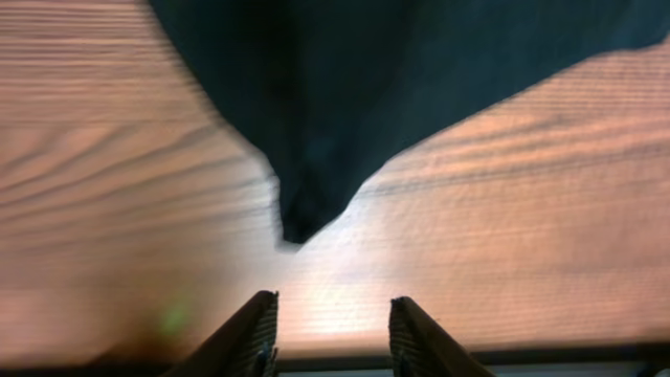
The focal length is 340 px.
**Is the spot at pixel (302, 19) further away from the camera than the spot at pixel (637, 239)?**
No

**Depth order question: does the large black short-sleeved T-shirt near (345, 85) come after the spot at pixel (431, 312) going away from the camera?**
No

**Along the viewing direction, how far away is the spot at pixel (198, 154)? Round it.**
7 inches

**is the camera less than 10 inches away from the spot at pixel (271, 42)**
Yes

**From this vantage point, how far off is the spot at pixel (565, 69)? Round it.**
6 inches

